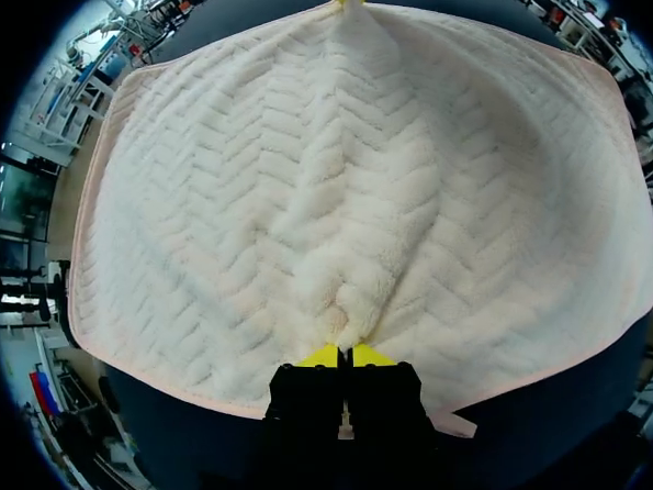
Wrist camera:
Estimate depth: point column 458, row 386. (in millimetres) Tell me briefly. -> Around 93 millimetres.
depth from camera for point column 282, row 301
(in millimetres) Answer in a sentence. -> The depth is 115 millimetres.
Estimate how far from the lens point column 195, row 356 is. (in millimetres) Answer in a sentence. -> The depth is 117 millimetres.
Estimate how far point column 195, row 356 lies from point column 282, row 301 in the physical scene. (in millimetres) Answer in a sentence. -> That's roughly 72 millimetres.
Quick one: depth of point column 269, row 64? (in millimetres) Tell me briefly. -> Close to 135 millimetres.
